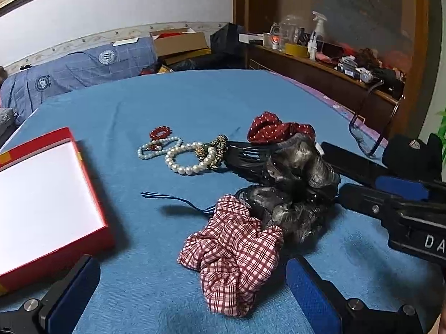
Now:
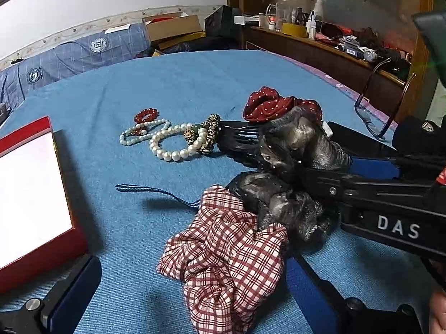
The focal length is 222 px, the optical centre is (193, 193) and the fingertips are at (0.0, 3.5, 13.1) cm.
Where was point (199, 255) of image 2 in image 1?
[213, 248]
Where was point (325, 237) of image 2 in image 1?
[316, 240]
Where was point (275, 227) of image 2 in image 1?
[273, 229]
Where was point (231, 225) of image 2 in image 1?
[239, 225]
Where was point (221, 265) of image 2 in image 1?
[229, 257]
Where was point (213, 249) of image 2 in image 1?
[224, 244]
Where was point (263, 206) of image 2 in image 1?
[267, 214]
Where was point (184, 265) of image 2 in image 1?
[201, 256]
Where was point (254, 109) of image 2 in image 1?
[257, 132]
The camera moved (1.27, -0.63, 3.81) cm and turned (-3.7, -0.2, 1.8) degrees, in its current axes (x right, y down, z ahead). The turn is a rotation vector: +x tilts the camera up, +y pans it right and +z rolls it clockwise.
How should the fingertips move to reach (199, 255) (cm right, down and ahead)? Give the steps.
In image 1: (213, 248)
Lens distortion: small
Without the rotation = (213, 248) rotated by (3.7, 0.2, -1.8) degrees = (215, 232)
Parallax in y = 232 - 255 = -23 px
Pixels from centre = 232 - 193 = 39 px
Depth = (focal length · move down - pixels from centre · move ahead) / parallax = (222 · (-0.63) - 39 · 3.81) / (-23) = (-139.86 - 148.59) / (-23) = -288.45 / (-23) = 12.5 cm
Right of the camera = (x - centre x) · depth / focal length = (199 - 193) · 12.5 / 222 = 0.3 cm
Down from the camera = (y - centre y) · depth / focal length = (255 - 193) · 12.5 / 222 = 3.5 cm
Offset = (right, down, depth) - fingertips = (0.3, 3.5, 12.5) - (0.0, 3.5, 13.1) = (0.3, 0.0, -0.6) cm
If I closed now, would that point be between the fingertips? yes
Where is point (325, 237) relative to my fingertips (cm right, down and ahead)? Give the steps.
In image 1: (316, 240)
Lens distortion: significant, but it mostly cancels in the depth
Without the rotation = (316, 240) rotated by (3.7, 0.2, -1.8) degrees = (317, 221)
Parallax in y = 221 - 237 = -16 px
Pixels from centre = 221 - 193 = 28 px
Depth = (focal length · move down - pixels from centre · move ahead) / parallax = (222 · (-0.63) - 28 · 3.81) / (-16) = (-139.86 - 106.68) / (-16) = -246.54 / (-16) = 15.4 cm
Right of the camera ≈ 10.7 cm
Down from the camera ≈ 3.6 cm
Offset = (right, down, depth) - fingertips = (10.7, 3.6, 15.4) - (0.0, 3.5, 13.1) = (10.7, 0.1, 2.3) cm
If I closed now, would that point be between the fingertips? no
